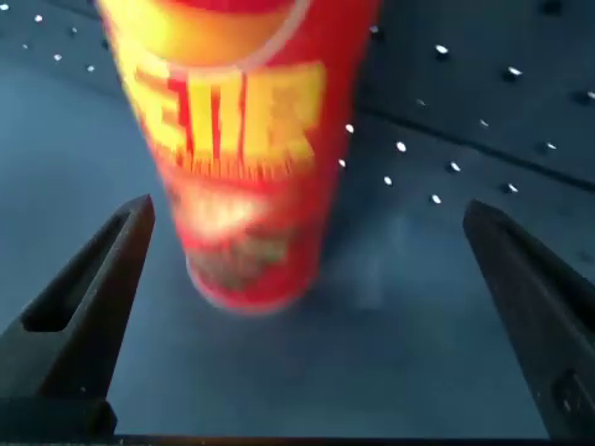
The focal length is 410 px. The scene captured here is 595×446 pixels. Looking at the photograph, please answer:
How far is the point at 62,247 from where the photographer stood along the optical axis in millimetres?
211

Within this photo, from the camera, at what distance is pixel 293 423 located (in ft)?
0.551

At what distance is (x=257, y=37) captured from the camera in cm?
8.4

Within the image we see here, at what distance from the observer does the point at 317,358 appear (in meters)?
0.183

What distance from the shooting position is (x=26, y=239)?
21.6 cm

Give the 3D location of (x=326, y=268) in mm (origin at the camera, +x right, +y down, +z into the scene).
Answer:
(15, 23, 206)

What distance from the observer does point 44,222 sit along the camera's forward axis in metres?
0.221

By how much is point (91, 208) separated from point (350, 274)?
0.146 meters

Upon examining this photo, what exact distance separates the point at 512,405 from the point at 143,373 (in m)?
0.161

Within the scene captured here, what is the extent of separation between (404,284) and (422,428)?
2.52 inches

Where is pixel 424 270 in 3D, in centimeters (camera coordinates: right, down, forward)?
(6.4, 2.4, 20.6)

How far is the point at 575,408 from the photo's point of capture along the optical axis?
0.253 feet

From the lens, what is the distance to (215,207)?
0.129 m

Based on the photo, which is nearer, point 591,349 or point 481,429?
point 591,349

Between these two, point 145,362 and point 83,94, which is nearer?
point 145,362

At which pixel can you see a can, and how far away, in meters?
(248,161), 0.110 meters

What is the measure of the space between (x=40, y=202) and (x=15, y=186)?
0.023 metres

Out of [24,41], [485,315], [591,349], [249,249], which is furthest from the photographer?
[24,41]
